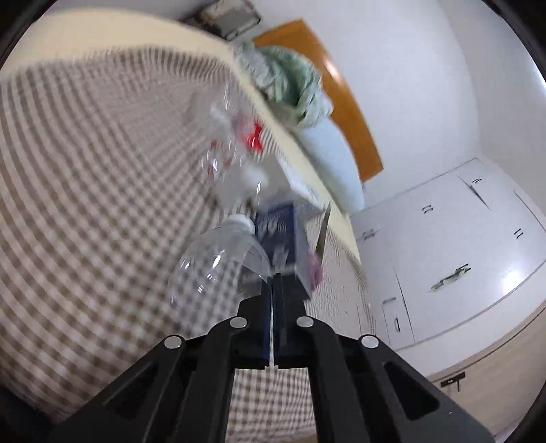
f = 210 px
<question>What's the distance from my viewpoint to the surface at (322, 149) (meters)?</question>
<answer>1.208</answer>
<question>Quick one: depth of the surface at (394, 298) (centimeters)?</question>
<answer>151.8</answer>
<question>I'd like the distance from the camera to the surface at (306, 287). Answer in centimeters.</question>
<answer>20.9</answer>
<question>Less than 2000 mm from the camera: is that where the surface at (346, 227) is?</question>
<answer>Yes.</answer>
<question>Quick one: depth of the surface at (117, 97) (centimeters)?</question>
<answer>15.0</answer>
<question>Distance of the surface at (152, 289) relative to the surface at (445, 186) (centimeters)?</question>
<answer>279.7</answer>
